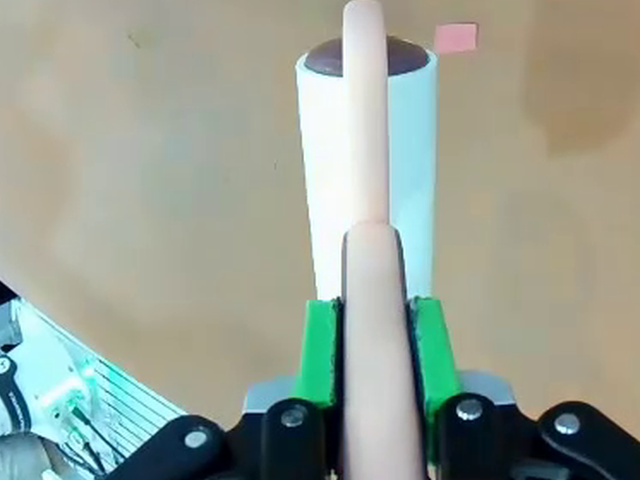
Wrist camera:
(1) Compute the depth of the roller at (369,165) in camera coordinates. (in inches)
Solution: Around 6.9 inches
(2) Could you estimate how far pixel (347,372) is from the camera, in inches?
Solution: Around 5.1 inches
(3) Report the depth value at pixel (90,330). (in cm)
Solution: Around 70.1 centimetres
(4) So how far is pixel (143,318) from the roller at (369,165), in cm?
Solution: Around 49.1 centimetres
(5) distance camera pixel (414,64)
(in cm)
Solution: Around 19.0 centimetres
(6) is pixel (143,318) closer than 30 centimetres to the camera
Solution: No
